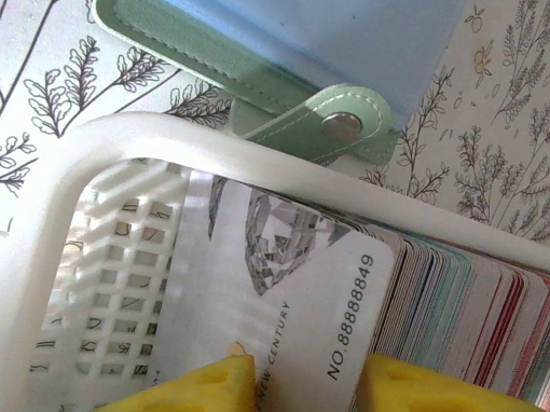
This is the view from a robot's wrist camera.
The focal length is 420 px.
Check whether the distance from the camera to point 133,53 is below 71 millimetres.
Nope.
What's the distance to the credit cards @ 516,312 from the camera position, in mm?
Roughly 126 millimetres from the viewpoint.
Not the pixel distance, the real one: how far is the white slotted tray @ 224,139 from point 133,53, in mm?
Close to 46 millimetres.
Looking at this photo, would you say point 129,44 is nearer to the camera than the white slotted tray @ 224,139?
Nope.
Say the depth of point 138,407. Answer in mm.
Roughly 69 millimetres.
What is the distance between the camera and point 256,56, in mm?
Estimated at 117 millimetres.
